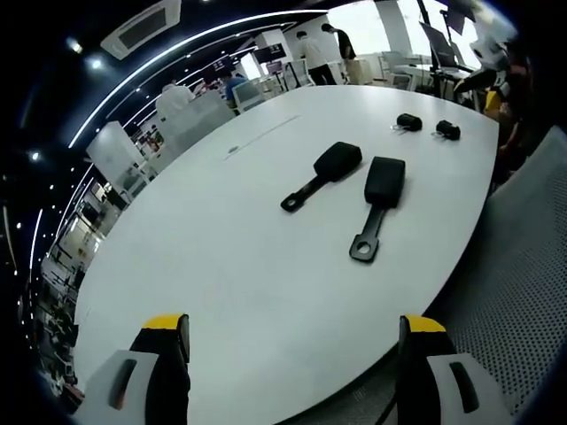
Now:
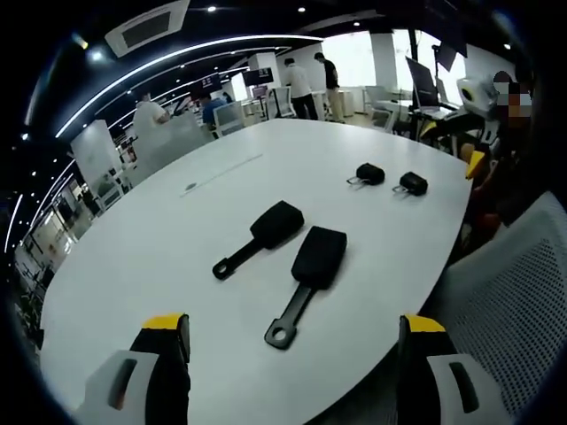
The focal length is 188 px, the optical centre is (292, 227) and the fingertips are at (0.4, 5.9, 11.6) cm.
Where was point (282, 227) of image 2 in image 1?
[344, 162]
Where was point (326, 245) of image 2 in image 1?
[391, 170]
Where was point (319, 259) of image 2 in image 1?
[388, 181]
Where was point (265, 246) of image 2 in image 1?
[330, 180]
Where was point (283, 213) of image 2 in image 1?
[343, 151]
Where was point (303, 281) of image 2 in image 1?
[374, 202]
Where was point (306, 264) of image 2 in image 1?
[377, 185]
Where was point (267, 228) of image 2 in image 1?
[329, 165]
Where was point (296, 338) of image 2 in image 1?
[379, 250]
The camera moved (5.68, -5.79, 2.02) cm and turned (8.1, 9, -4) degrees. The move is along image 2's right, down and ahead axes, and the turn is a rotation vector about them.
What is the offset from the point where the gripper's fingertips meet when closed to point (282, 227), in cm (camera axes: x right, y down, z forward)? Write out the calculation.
Match in image 1: (344, 162)
Lens distortion: too large to triangulate
Depth by eye ≈ 26.7 cm
Right of the camera = (x - centre x) * depth / focal length = (282 - 292) * 26.7 / 188 = -1.4 cm
Down from the camera = (y - centre y) * depth / focal length = (227 - 227) * 26.7 / 188 = 0.0 cm
Offset = (right, down, depth) - fingertips = (-1.4, 0.0, 26.7) - (0.4, 5.9, 11.6) = (-1.8, -5.9, 15.1) cm
Would closing now pinch that exact spot? no
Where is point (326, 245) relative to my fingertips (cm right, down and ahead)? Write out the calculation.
Match in image 1: (391, 170)
Lens distortion: too large to triangulate
Depth by eye ≈ 22.0 cm
Right of the camera ≈ 4.1 cm
Down from the camera ≈ 2.2 cm
Offset = (right, down, depth) - fingertips = (4.1, 2.2, 22.0) - (0.4, 5.9, 11.6) = (3.7, -3.7, 10.4) cm
Would closing now pinch that exact spot? no
